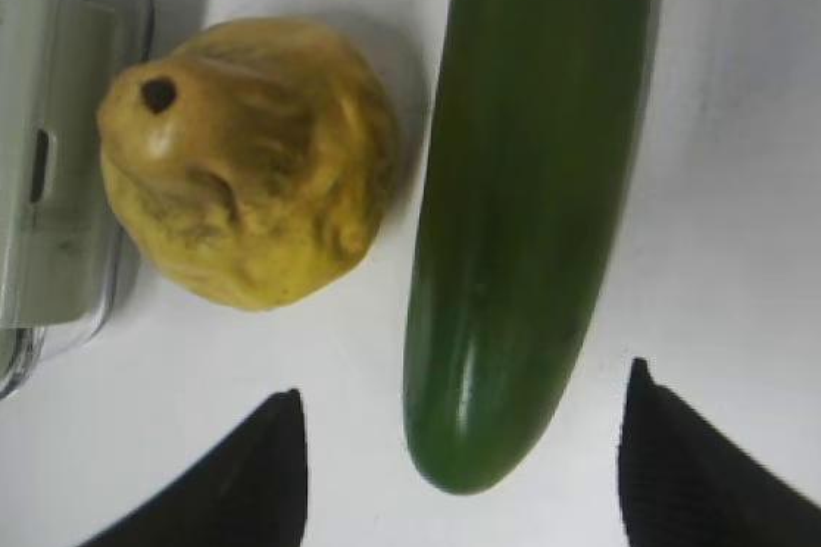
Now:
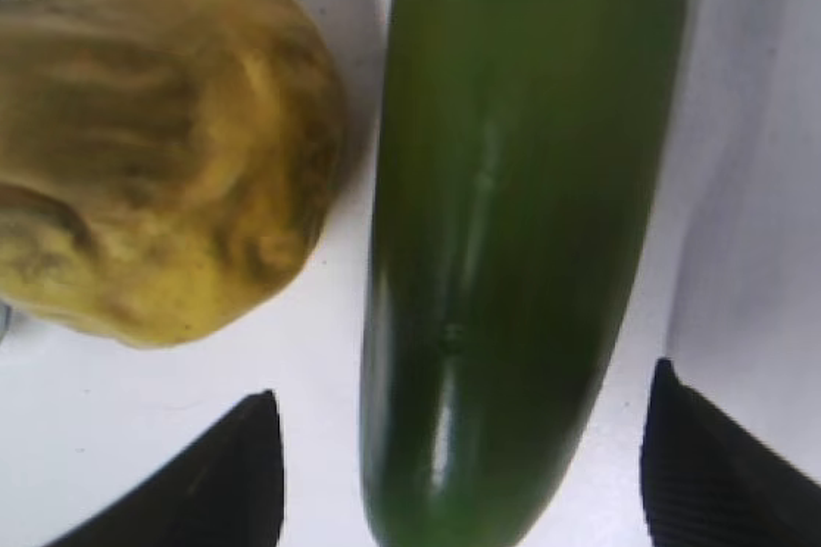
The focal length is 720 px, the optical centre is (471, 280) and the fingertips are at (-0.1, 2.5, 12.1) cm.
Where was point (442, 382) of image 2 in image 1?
[470, 326]
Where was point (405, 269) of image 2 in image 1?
[447, 244]
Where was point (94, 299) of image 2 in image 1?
[231, 262]
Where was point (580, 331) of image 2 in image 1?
[567, 293]
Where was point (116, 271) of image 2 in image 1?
[250, 242]
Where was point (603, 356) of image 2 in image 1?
[584, 318]
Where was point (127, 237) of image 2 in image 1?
[261, 217]
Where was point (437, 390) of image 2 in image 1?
[467, 332]
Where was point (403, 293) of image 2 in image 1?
[445, 261]
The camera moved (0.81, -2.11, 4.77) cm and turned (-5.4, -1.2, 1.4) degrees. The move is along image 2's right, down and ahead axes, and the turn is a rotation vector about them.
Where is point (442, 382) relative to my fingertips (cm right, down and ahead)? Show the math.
Match in image 1: (470, 326)
Lens distortion: small
With the camera's turn undone = (470, 326) rotated by (5.4, 1.2, -1.4) degrees = (485, 258)
Parallax in y = 258 - 382 = -124 px
Pixels from centre = 258 - 280 = -22 px
Depth = (focal length · move down - pixels from centre · move ahead) / parallax = (720 · (-2.11) - (-22) · 4.77) / (-124) = (-1519.2 - (-104.94)) / (-124) = -1414.26 / (-124) = 11.4 cm
Right of the camera = (x - centre x) · depth / focal length = (442 - 471) · 11.4 / 720 = -0.5 cm
Down from the camera = (y - centre y) · depth / focal length = (382 - 280) · 11.4 / 720 = 1.6 cm
From the fingertips = (right, down, depth) - fingertips = (-0.5, 1.6, 11.4) - (-0.1, 2.5, 12.1) = (-0.4, -0.9, -0.7) cm
Would closing now pinch that exact spot? maybe
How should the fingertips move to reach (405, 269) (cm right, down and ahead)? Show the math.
Match in image 1: (447, 244)
Lens distortion: small
With the camera's turn undone = (447, 244) rotated by (5.4, 1.2, -1.4) degrees = (460, 176)
Parallax in y = 176 - 269 = -93 px
Pixels from centre = 176 - 280 = -104 px
Depth = (focal length · move down - pixels from centre · move ahead) / parallax = (720 · (-2.11) - (-104) · 4.77) / (-93) = (-1519.2 - (-496.08)) / (-93) = -1023.12 / (-93) = 11.0 cm
Right of the camera = (x - centre x) · depth / focal length = (405 - 471) · 11.0 / 720 = -1.0 cm
Down from the camera = (y - centre y) · depth / focal length = (269 - 280) · 11.0 / 720 = -0.2 cm
From the fingertips = (right, down, depth) - fingertips = (-1.0, -0.2, 11.0) - (-0.1, 2.5, 12.1) = (-0.9, -2.7, -1.1) cm
Would closing now pinch that exact spot? no
